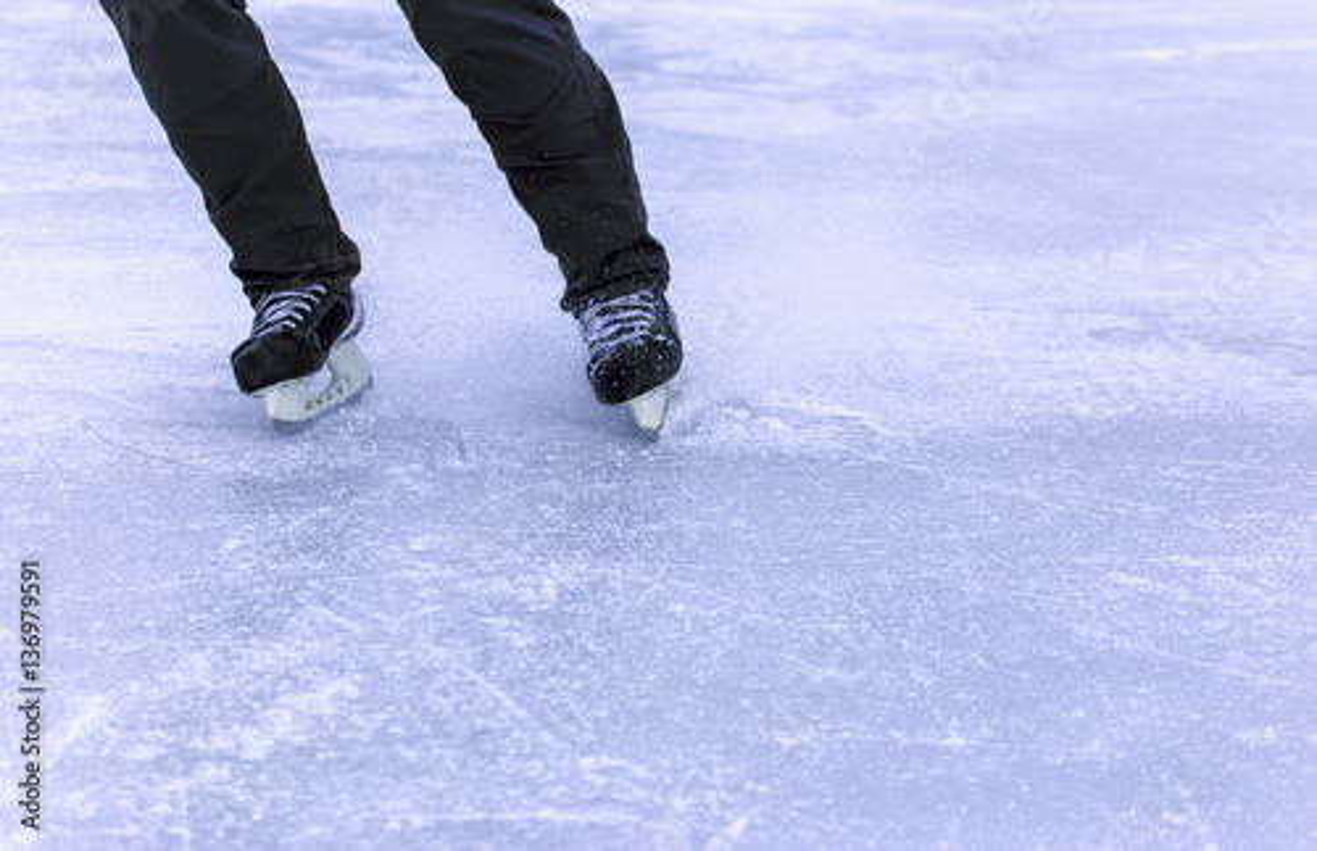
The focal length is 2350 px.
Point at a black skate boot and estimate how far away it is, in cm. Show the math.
Pixel: (301, 354)
Endpoints: (272, 420), (333, 291)
Span in the image = √((333 - 272)² + (420 - 291)²) = 143 px
Actual span ≈ 16.5 cm
Depth = focal length × actual span / span in the image = 2350 × 16.5 / 143 = 271.2 cm
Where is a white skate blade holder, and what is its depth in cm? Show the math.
Pixel: (309, 401)
Endpoints: (272, 420), (367, 362)
Span in the image = √((367 - 272)² + (420 - 362)²) = 111 px
Actual span ≈ 13.0 cm
Depth = focal length × actual span / span in the image = 2350 × 13.0 / 111 = 275.2 cm
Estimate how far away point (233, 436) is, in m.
2.73
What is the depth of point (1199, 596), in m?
2.36
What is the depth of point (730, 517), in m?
2.51
